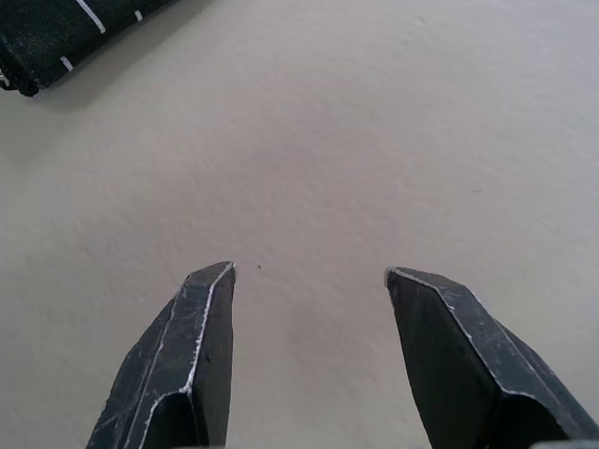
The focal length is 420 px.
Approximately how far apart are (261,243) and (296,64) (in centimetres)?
7.9

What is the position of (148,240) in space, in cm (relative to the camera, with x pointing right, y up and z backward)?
(-5.4, -0.6, -14.6)

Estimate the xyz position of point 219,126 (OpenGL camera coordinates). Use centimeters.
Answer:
(-3.1, 3.9, -16.3)

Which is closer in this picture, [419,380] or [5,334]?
[419,380]

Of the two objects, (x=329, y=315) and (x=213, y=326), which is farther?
(x=329, y=315)

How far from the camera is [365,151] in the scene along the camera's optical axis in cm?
16.1

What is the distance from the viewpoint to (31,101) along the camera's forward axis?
0.539 feet

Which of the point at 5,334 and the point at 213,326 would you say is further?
the point at 5,334

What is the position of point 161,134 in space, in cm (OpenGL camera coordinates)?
(-5.4, 3.5, -16.1)

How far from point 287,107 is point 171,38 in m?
0.062

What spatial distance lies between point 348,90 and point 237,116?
4.6 centimetres

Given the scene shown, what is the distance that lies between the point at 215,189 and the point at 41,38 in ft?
0.285

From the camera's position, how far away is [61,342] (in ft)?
0.437

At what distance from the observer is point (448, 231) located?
15.2 cm

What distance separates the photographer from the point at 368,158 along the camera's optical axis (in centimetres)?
16.0

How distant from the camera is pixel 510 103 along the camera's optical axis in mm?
172

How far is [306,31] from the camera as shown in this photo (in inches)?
6.99

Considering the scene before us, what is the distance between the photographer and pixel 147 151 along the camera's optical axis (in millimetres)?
158

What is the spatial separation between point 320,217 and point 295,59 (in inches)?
2.78

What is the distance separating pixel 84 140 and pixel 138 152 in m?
0.023

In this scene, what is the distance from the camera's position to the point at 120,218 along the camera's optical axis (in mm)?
148
